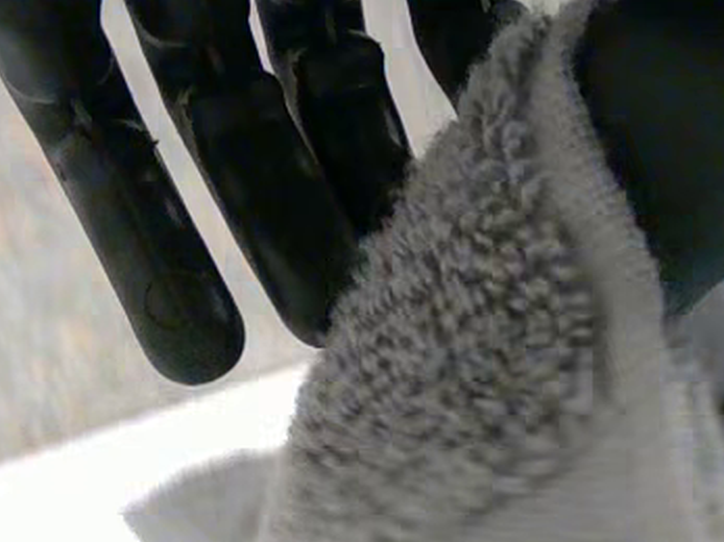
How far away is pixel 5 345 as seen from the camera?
53.1cm

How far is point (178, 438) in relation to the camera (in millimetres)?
498

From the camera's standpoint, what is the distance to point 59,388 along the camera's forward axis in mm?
541

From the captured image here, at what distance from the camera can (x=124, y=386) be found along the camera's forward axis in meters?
0.551

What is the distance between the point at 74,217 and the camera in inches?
21.08

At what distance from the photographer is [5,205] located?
526mm

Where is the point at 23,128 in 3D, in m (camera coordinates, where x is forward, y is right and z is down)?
(0.526, -0.205, -0.086)

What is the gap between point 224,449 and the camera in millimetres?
458

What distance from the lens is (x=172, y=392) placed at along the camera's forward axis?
557 millimetres

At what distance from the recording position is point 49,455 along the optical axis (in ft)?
1.739
